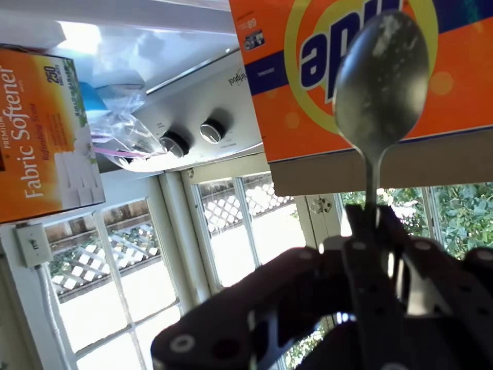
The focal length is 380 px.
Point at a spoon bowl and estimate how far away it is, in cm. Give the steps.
Location: (383, 81)
Endpoints: (336, 78), (419, 117)
Span in the image = √((419 − 336)² + (117 − 78)²) = 92 px
Actual span ≈ 3.6 cm
Depth = focal length × actual span ÷ span in the image = 380 × 3.6 ÷ 92 = 14.9 cm
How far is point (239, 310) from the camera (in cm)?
9.4
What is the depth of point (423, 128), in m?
0.27
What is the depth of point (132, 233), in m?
2.09
